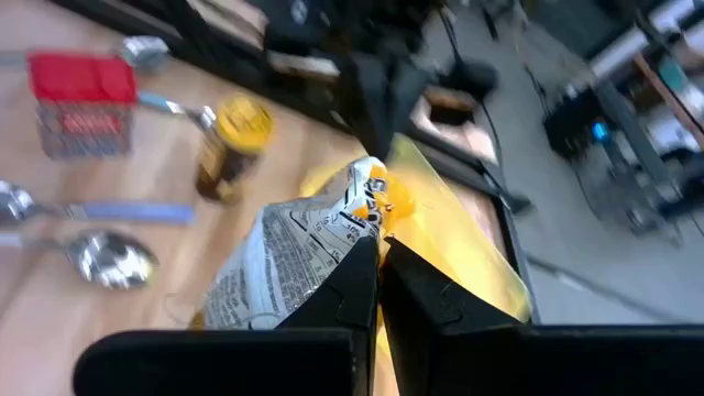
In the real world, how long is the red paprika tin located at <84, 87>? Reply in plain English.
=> It comes to about 8.6 cm.
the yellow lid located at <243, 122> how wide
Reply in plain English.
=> The yellow lid located at <243, 122>: about 4.4 cm.
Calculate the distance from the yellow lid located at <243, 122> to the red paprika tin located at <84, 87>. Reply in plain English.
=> I'd say 11.7 cm.
